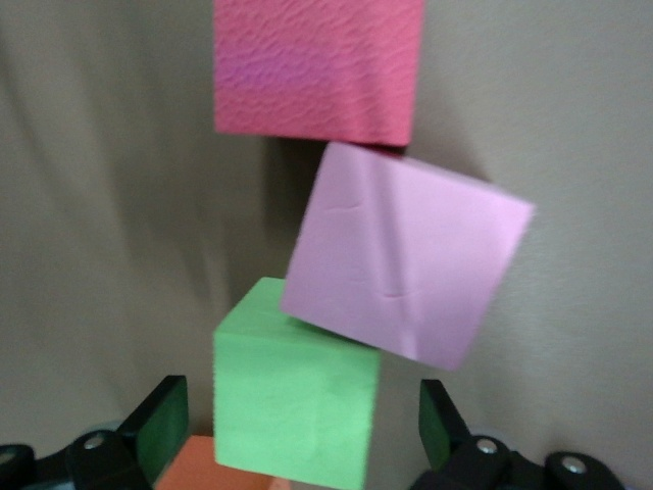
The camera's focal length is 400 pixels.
A caption banner slides in from one edge of the photo. From which edge, top or bottom, must it come to cover the tilted pink cube at pixel (407, 254) before the green block at pixel (294, 403)? Format: JSON Answer: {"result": "top"}
Reading this image like a line of Arabic text, which would you reach first, the tilted pink cube at pixel (407, 254) or the green block at pixel (294, 403)? Format: JSON Answer: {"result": "the tilted pink cube"}
Sliding a ruler held flat across the picture from its bottom edge upward, which of the deep pink cube at pixel (316, 65) or the green block at pixel (294, 403) does the ruler reach first? Format: JSON Answer: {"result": "the green block"}
Suppose the picture is mirrored top-to-bottom. Is the green block at pixel (294, 403) then to the left or right of the tilted pink cube at pixel (407, 254)? Format: JSON Answer: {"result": "left"}
